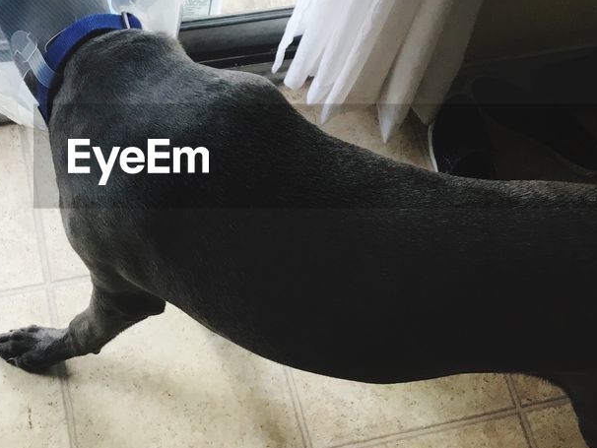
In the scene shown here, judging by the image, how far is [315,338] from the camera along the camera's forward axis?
98 centimetres

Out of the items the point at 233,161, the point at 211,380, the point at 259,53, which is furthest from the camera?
the point at 259,53

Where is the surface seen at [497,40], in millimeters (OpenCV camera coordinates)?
(374, -346, 1843)

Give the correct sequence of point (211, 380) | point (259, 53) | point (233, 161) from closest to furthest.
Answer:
point (233, 161), point (211, 380), point (259, 53)

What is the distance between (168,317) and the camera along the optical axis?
156cm

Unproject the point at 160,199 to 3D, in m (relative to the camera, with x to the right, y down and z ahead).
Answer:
(-0.14, -0.02, 0.94)

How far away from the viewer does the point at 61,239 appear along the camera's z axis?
159 centimetres

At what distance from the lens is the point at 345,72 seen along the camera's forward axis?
5.12 feet

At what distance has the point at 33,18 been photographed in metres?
1.03

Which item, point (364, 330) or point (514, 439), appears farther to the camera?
point (514, 439)

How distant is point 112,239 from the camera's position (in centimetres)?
101

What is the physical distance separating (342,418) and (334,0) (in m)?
0.64

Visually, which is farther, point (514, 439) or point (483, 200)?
point (514, 439)

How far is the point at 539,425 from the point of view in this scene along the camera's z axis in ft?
5.17

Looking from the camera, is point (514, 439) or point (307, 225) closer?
point (307, 225)

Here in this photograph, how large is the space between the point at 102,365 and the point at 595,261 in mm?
821

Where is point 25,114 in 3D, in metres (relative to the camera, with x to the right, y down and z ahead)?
(-0.34, -0.13, 1.17)

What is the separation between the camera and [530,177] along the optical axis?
180cm

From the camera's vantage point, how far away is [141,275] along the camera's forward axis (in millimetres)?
1038

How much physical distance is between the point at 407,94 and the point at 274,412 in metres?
0.56

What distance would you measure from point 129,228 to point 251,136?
16 centimetres

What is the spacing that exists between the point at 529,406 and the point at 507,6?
69 centimetres

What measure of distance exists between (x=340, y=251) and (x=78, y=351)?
1.98ft
